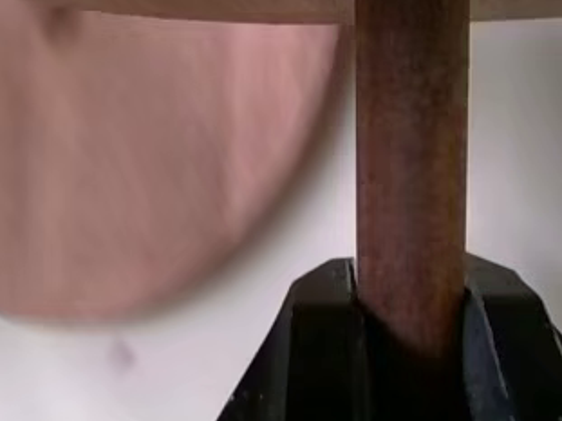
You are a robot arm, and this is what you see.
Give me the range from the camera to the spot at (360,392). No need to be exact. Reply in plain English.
Around 65 millimeters.
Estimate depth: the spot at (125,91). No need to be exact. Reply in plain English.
Approximately 161 millimeters.
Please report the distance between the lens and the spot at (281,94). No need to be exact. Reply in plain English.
Roughly 142 millimeters from the viewpoint.
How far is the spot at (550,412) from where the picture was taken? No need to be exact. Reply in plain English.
Somewhere near 61 millimeters.
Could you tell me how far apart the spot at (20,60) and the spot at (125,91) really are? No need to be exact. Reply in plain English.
Close to 34 millimeters.
